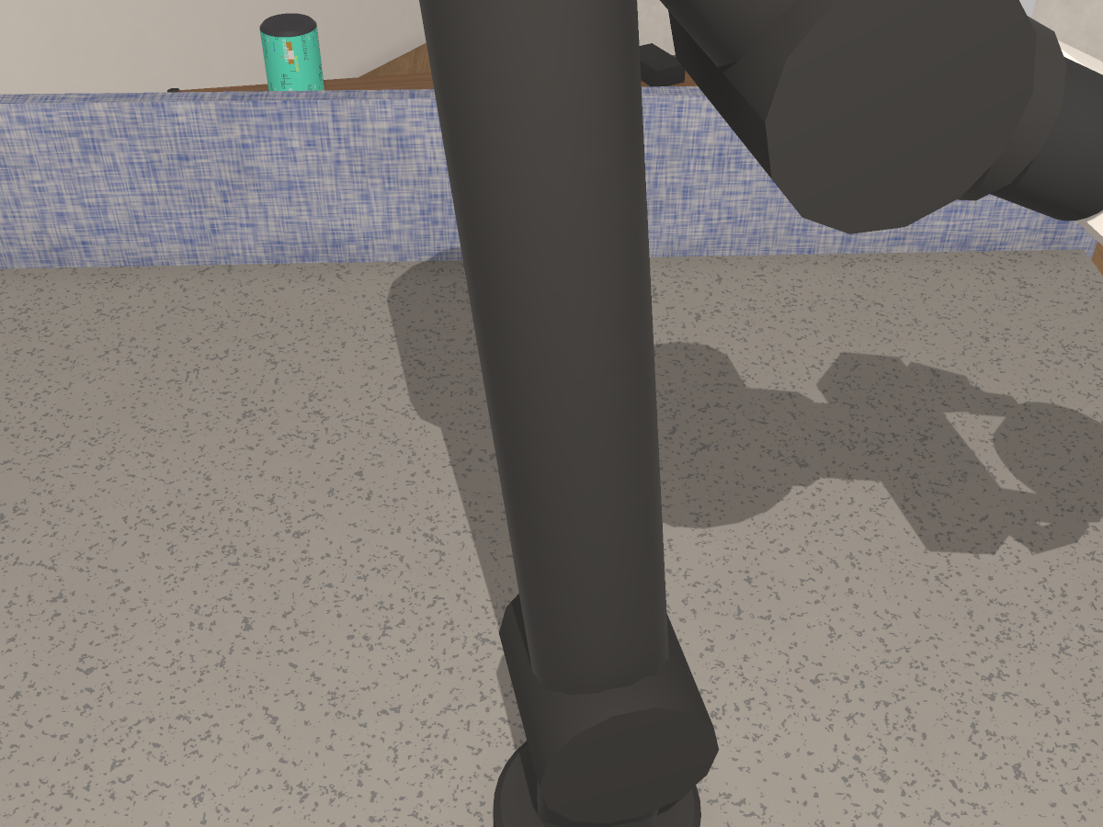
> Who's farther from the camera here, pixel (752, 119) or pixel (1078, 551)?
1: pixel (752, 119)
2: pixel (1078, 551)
2
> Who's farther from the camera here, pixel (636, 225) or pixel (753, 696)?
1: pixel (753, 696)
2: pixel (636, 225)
1
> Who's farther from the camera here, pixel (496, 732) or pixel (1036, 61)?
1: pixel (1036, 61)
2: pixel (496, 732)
2
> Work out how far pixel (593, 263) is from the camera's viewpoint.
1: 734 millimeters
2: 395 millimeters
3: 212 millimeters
2
